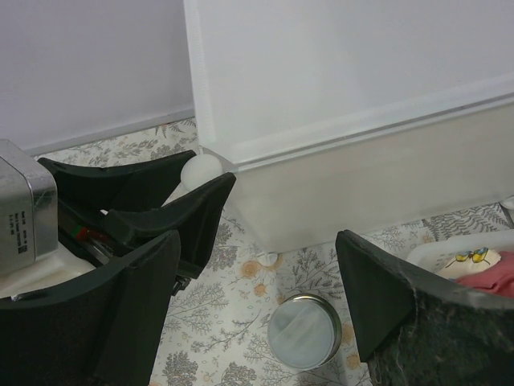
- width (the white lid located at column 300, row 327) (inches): 2.7
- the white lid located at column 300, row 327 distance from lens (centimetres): 32.4
